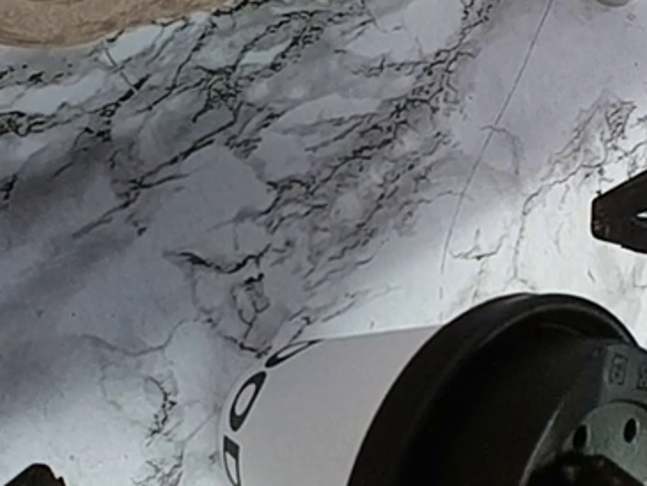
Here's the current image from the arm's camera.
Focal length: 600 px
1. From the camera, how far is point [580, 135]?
It's about 0.29 meters away.
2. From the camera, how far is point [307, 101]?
It's about 0.22 meters away.
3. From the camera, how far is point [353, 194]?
It's about 0.22 meters away.
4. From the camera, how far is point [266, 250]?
It's about 0.20 meters away.
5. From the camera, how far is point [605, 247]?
It's about 0.29 meters away.
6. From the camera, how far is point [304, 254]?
It's about 0.21 meters away.
